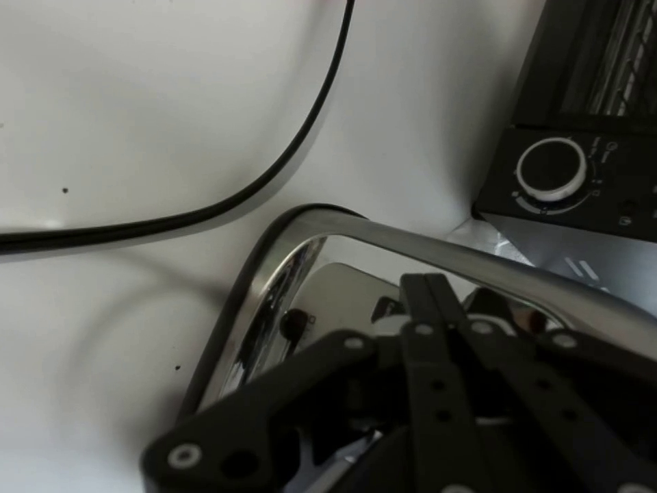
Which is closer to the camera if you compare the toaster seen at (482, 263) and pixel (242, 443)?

The closer one is pixel (242, 443).

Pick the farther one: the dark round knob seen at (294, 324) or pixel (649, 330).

Farther: the dark round knob seen at (294, 324)

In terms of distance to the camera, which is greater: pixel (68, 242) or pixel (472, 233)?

Pixel (472, 233), by depth.

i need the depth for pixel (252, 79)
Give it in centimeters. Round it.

About 24 centimeters from the camera.

